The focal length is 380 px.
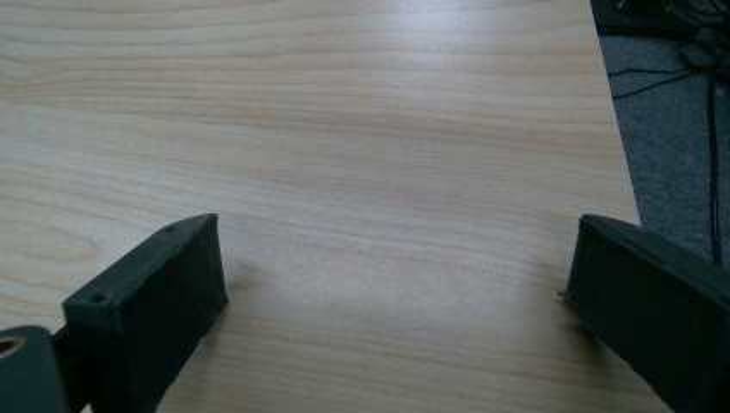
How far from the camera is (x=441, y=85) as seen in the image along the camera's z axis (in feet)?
0.43

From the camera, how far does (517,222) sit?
4.24 inches

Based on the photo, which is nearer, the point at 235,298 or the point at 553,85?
the point at 235,298

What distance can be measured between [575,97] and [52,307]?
0.17 metres

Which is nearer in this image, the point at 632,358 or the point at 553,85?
the point at 632,358

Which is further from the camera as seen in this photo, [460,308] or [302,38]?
[302,38]

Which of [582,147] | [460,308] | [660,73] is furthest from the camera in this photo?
[660,73]

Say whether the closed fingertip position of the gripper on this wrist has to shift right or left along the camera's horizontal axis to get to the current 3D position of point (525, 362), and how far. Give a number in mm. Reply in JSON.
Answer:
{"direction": "right", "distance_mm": 31}

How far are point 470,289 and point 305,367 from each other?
0.05 meters

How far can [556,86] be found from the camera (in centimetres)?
13.1

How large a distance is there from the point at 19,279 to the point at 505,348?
0.13 metres

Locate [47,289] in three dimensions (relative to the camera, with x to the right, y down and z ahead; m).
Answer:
(-0.085, 0.022, 0.099)

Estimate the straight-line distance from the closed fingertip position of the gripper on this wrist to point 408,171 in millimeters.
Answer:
18

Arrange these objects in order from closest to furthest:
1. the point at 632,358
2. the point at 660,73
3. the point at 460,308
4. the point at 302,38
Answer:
the point at 632,358 < the point at 460,308 < the point at 302,38 < the point at 660,73

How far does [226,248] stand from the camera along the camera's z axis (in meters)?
0.10

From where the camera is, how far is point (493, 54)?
0.14 metres

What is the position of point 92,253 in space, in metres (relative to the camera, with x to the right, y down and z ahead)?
(-0.076, 0.013, 0.104)

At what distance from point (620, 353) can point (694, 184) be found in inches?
44.18

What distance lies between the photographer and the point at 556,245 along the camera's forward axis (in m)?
0.10

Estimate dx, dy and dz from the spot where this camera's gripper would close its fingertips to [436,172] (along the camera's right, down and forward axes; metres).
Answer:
(0.013, -0.017, 0.003)

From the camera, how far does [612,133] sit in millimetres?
122

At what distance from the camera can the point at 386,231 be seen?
0.350 ft

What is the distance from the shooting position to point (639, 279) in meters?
0.07

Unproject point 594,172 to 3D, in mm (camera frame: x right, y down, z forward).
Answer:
(71, -10, 115)

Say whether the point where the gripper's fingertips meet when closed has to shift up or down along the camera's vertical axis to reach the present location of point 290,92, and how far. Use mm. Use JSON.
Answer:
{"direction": "up", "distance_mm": 46}

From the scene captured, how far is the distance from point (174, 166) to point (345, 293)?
0.222 ft
